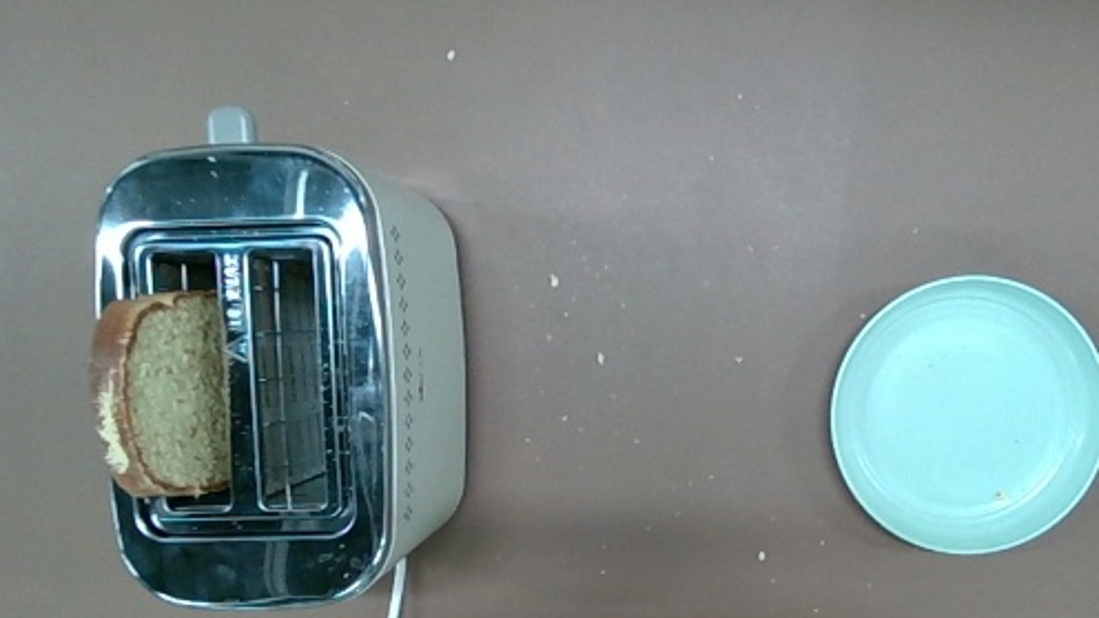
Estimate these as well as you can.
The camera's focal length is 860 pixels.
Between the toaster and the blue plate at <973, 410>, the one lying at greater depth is the blue plate.
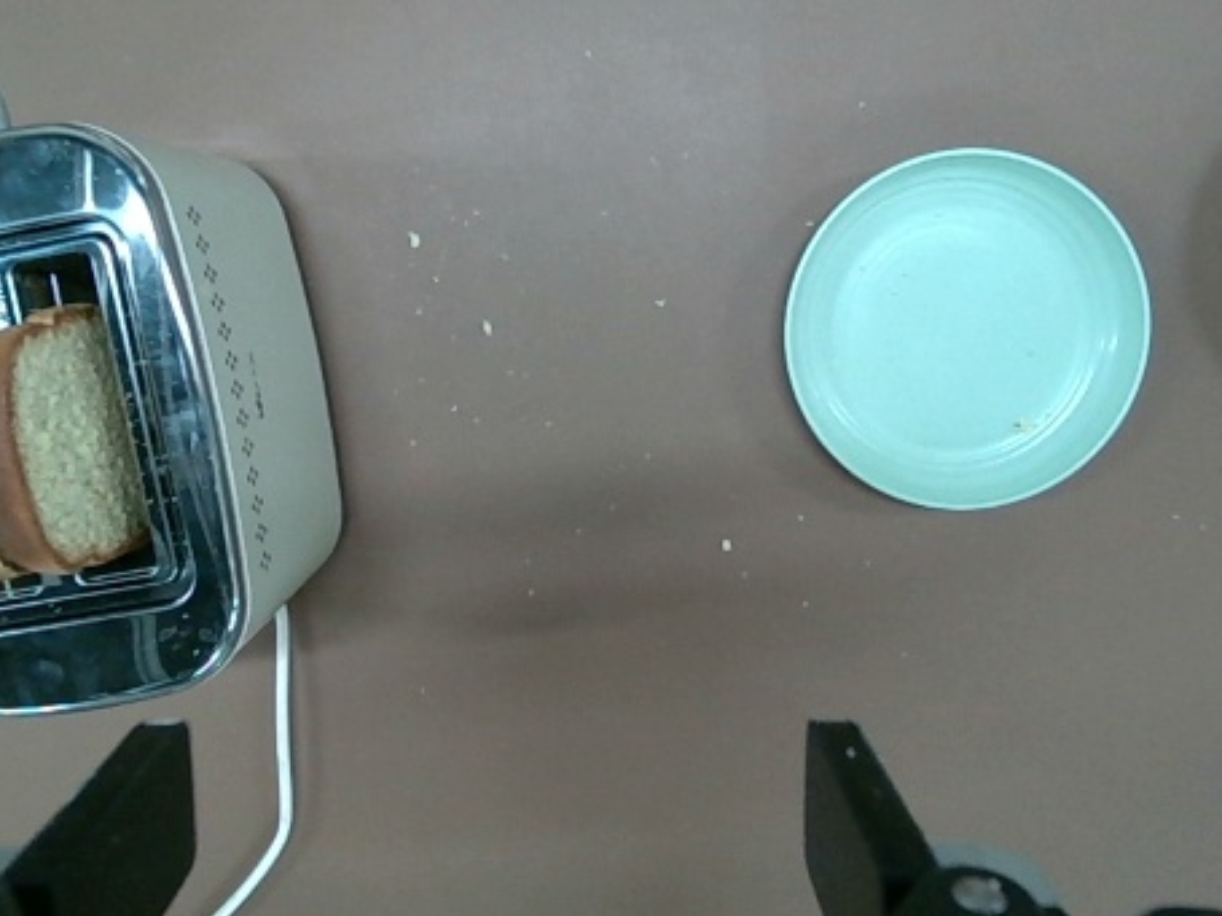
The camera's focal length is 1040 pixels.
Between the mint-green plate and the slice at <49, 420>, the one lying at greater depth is the mint-green plate.
